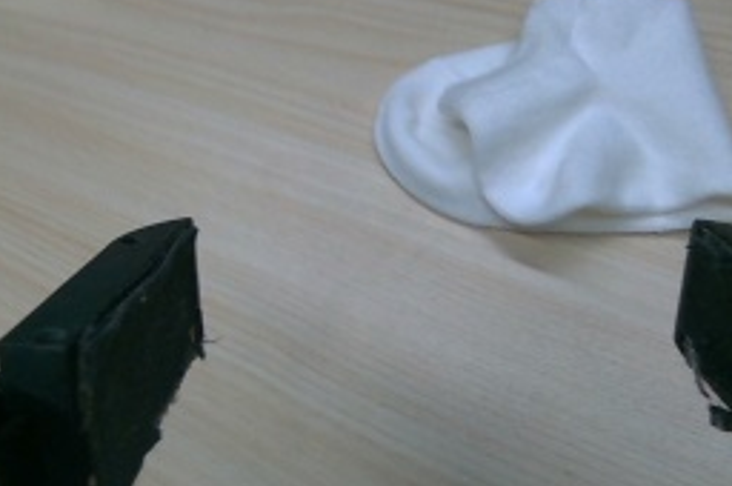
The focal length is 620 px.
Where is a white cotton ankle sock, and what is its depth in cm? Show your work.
Position in the image: (553, 132)
Endpoints: (384, 164), (713, 91)
Span in pixels = sqrt((713 - 384)**2 + (164 - 91)**2) = 337 px
Real span ~ 9.7 cm
Depth = focal length * real span / span in pixels = 620 * 9.7 / 337 = 17.8 cm
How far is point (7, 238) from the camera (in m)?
0.19
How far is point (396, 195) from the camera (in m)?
0.19
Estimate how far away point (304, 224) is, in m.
0.18
